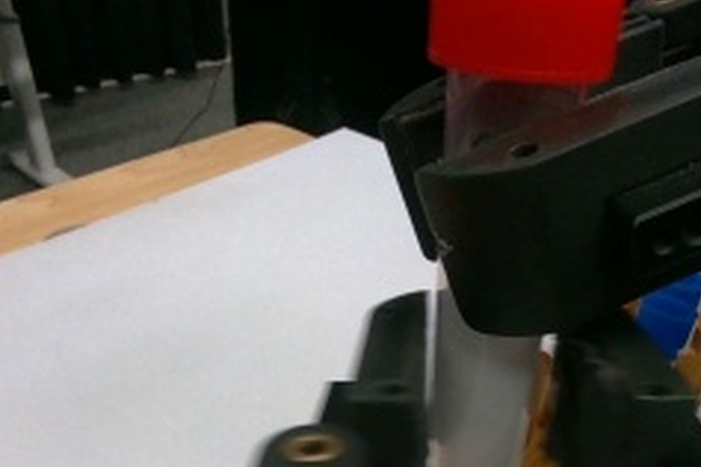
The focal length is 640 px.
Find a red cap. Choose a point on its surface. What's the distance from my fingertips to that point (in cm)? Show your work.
Where the fingertips would meet: at (489, 368), depth ≈ 11.4 cm
Red cap: at (525, 22), depth ≈ 6.5 cm
Ahead = object depth - fingertip depth = 6.5 - 11.4 = -4.9 cm
Right of the fingertips ≈ 0.0 cm
Down from the fingertips ≈ -3.8 cm
Distance = √(ahead² + right² + down²) = √((-4.9)² + 0.0² + (-3.8)²) = 6.2 cm
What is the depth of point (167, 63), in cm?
230.3
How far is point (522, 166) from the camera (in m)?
0.07
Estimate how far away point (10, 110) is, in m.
1.95
